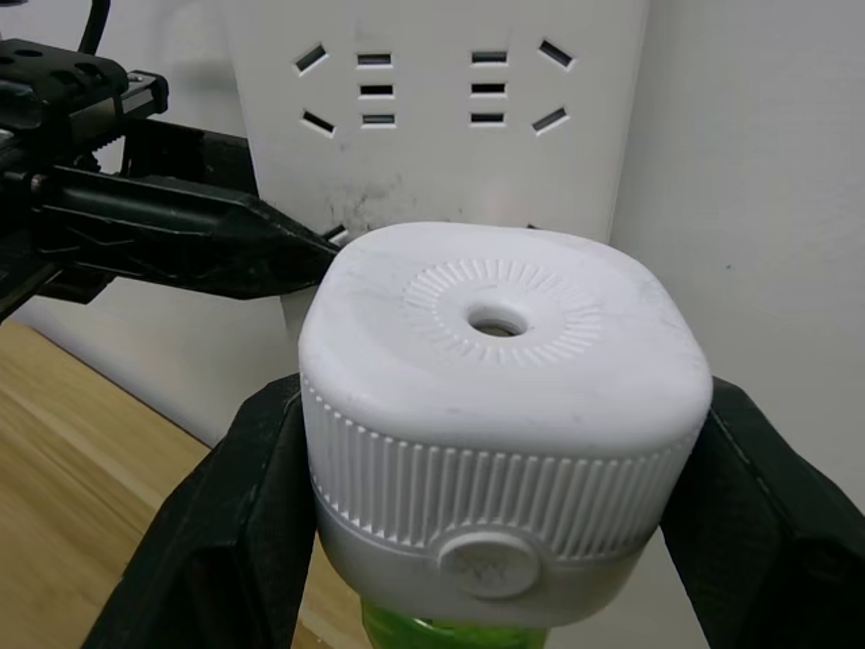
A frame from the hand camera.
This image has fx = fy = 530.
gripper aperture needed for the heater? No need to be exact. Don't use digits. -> Fifty-one millimetres.
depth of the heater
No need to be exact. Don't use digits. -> Sixty-one millimetres.
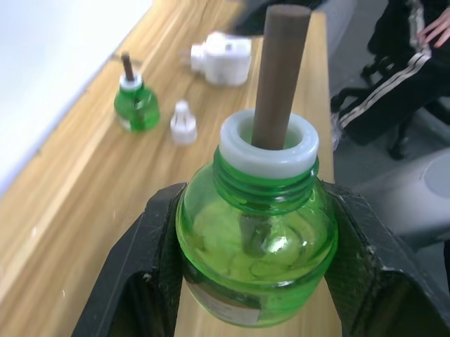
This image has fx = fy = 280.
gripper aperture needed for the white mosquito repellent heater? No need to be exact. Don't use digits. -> Seventy-three millimetres.
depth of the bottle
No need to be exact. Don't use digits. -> Sixty-five millimetres.
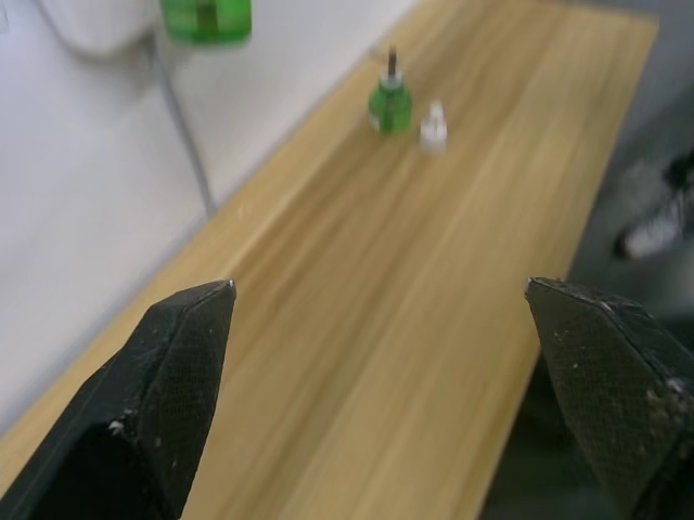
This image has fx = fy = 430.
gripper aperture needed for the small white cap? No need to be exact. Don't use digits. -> Twenty-eight millimetres.
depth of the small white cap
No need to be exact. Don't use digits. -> Four hundred forty-five millimetres.
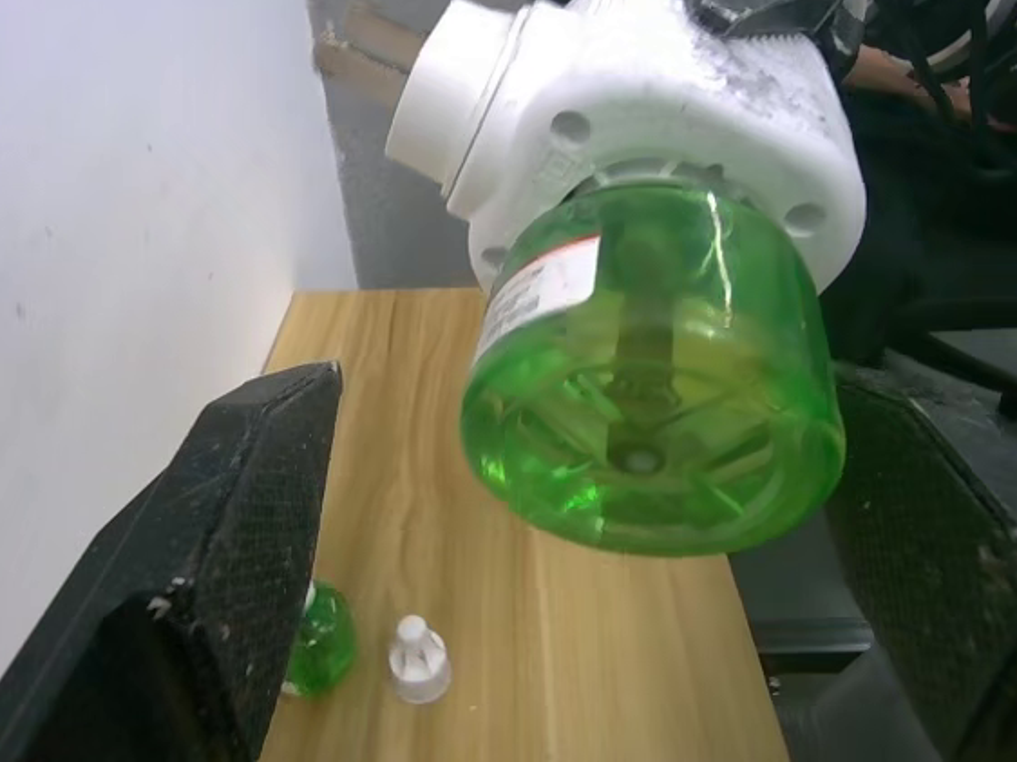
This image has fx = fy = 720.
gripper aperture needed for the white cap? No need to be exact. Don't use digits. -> Twenty-six millimetres.
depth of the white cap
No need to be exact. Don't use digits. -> Three hundred nineteen millimetres.
